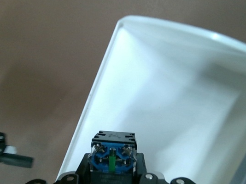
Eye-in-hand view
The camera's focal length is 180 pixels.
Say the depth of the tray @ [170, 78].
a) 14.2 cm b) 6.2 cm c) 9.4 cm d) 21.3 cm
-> d) 21.3 cm
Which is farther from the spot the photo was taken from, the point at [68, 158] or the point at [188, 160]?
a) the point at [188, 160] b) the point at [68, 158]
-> a) the point at [188, 160]
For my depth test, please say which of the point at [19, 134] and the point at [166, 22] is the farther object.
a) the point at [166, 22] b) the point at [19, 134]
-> b) the point at [19, 134]
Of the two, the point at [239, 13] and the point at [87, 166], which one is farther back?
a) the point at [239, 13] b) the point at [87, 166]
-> a) the point at [239, 13]
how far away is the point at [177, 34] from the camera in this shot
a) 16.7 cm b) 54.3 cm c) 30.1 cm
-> a) 16.7 cm
